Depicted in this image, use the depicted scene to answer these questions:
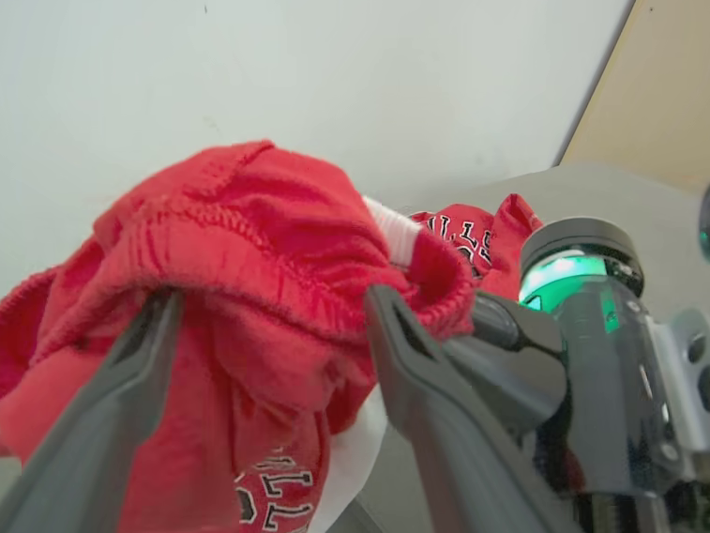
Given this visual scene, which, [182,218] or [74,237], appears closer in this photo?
[182,218]

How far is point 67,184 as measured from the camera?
575 millimetres

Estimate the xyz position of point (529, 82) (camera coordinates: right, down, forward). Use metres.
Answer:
(0.468, -0.504, 1.343)

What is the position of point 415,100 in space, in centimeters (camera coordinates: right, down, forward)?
(12.8, -36.2, 103.4)

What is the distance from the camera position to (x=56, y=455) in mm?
59

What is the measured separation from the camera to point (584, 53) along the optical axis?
148.0cm

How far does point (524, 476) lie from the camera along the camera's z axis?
0.068 meters

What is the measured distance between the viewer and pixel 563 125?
5.447 feet

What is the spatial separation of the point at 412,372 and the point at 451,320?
5.4cm

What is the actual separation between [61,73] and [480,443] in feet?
2.091

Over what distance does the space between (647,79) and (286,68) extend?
3.683 ft

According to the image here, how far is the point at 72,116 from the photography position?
0.540 meters

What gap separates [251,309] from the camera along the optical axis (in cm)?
10.6

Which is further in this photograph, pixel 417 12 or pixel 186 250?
pixel 417 12

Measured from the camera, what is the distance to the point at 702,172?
1.351m

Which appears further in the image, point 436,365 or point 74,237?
point 74,237

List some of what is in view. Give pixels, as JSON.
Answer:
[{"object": "green light", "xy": [556, 272]}, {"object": "round black housing", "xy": [586, 233]}]

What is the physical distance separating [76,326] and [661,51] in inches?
64.43
